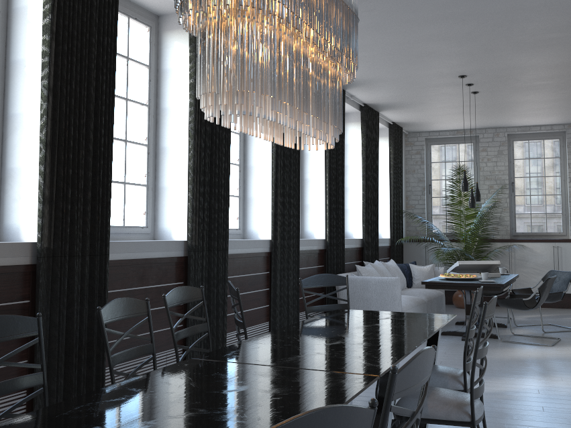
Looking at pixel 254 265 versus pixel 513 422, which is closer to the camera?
pixel 513 422

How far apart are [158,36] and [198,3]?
3381 mm

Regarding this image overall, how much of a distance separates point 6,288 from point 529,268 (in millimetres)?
9061

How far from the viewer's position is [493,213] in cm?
1110

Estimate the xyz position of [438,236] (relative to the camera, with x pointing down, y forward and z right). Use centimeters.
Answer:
(39, 1041, 269)

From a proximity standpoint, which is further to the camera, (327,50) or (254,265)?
(254,265)

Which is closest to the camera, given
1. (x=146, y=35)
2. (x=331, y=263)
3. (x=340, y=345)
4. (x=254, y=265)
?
(x=340, y=345)

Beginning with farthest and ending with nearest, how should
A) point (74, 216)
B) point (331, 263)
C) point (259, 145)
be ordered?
point (331, 263)
point (259, 145)
point (74, 216)

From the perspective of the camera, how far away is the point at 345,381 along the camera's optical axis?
2.28m

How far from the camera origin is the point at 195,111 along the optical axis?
5.00 m

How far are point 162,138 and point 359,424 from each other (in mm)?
4361

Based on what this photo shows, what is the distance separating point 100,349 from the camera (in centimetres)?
400

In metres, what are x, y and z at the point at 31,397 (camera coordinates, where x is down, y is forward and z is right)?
(0.70, 2.32, -0.96)

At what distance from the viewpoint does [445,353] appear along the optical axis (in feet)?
20.8

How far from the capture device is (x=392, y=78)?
7690mm

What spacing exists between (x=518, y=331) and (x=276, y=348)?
19.2 ft

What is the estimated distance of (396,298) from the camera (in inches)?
275

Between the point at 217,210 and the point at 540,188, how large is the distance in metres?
7.81

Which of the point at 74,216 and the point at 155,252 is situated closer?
the point at 74,216

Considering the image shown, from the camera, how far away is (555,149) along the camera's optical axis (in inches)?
428

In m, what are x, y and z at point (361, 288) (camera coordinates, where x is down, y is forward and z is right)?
(0.89, 7.14, 0.91)

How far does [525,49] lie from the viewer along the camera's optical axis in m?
6.44

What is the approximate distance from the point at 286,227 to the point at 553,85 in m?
4.35
